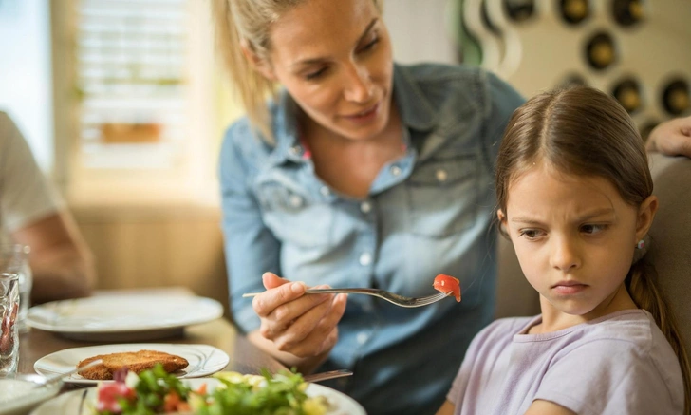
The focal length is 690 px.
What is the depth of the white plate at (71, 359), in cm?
91.2
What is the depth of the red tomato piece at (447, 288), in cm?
93.6
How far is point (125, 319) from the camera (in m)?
1.222
